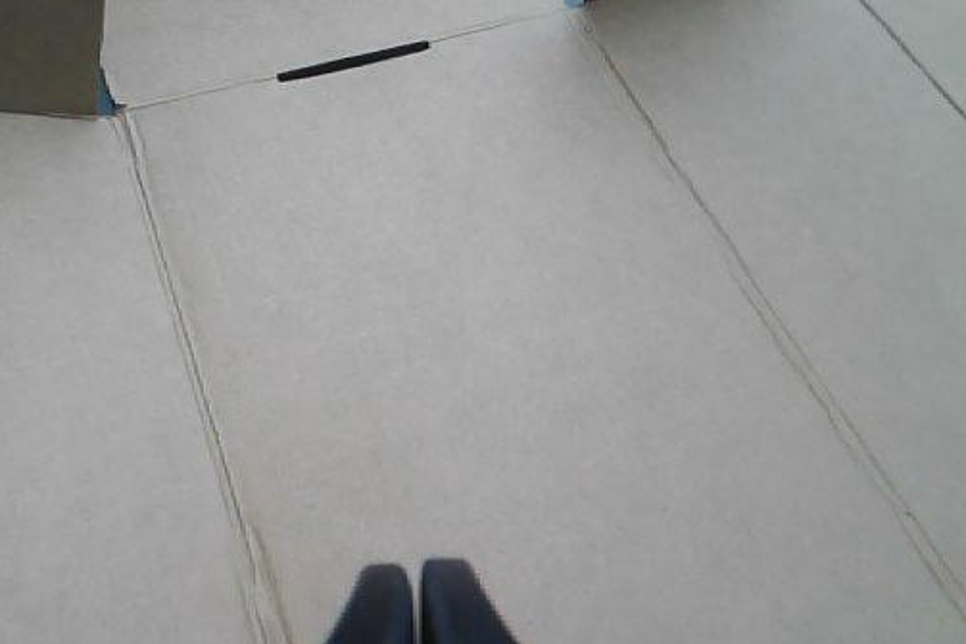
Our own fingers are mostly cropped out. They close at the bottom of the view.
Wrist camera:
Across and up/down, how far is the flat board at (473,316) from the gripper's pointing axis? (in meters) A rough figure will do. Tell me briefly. Move 0.03 m right and 0.04 m down.
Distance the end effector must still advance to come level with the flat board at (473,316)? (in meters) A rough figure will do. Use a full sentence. The forward offset of the flat board at (473,316) from the gripper's fingertips along the approach axis is 0.26 m.
